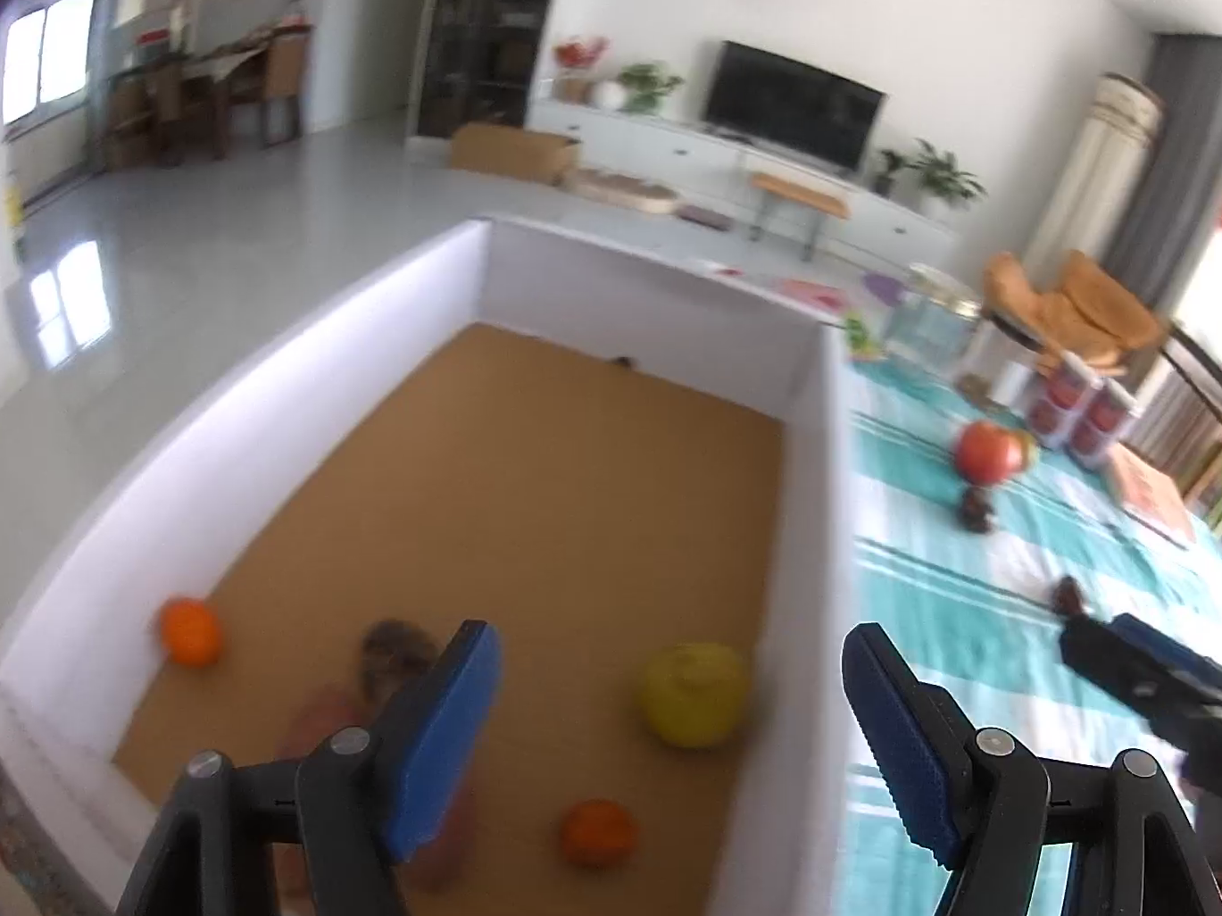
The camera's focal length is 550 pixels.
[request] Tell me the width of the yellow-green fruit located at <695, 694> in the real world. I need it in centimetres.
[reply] 5.0
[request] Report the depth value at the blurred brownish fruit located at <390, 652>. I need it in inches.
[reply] 8.4
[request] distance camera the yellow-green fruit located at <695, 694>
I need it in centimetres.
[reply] 21.4
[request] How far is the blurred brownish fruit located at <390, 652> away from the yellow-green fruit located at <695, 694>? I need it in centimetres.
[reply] 13.4
